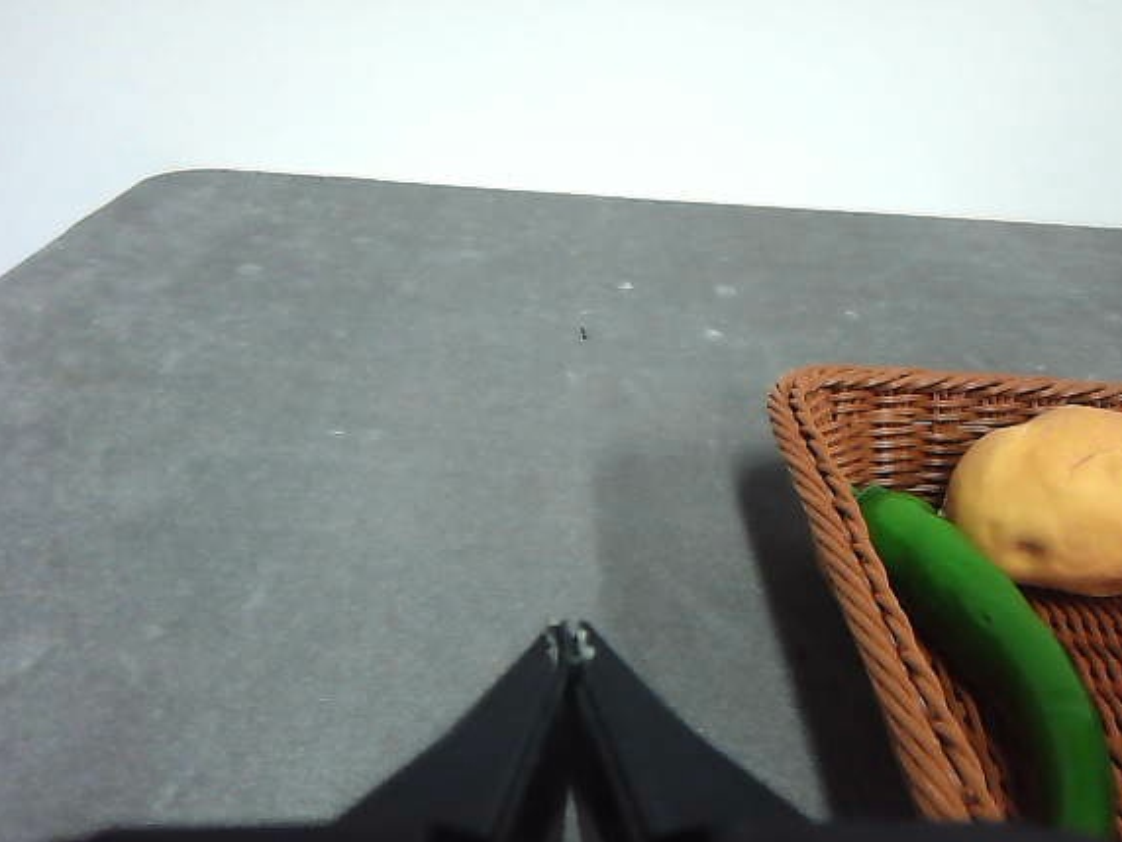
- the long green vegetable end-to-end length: 4.8 inches
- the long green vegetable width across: 1.1 inches
